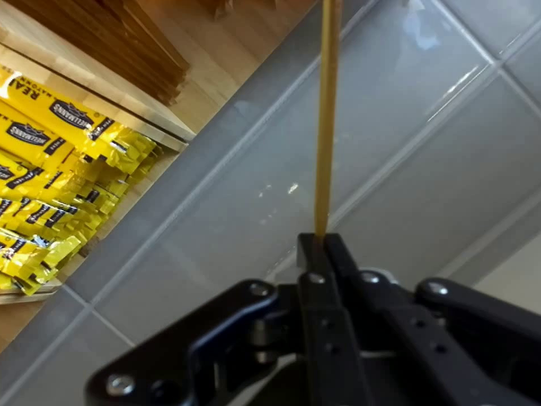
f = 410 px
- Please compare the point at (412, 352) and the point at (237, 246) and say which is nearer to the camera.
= point at (412, 352)
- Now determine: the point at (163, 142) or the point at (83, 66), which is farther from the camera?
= point at (163, 142)
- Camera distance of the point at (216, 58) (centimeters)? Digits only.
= 31
